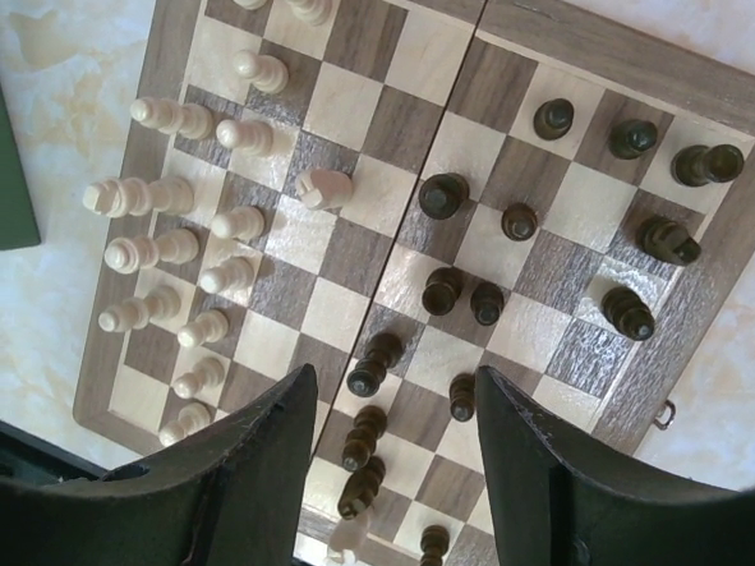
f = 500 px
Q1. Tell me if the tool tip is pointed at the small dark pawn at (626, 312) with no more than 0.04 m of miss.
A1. No

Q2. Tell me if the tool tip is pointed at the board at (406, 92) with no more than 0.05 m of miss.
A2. Yes

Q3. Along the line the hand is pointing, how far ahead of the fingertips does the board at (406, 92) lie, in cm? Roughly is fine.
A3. Approximately 13 cm.

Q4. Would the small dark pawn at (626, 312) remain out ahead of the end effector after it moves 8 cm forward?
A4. No

